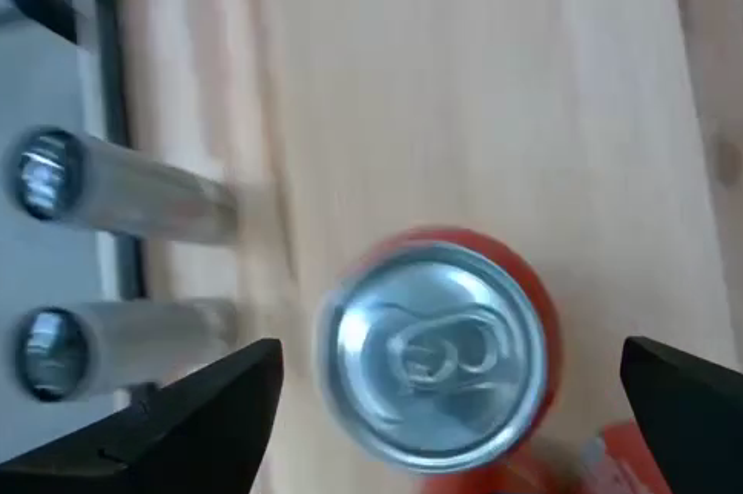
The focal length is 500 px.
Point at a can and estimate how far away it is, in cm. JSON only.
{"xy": [89, 184], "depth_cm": 27.5}
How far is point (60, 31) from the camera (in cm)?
47.8
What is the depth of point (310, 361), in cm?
40.7
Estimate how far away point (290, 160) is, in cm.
25.8
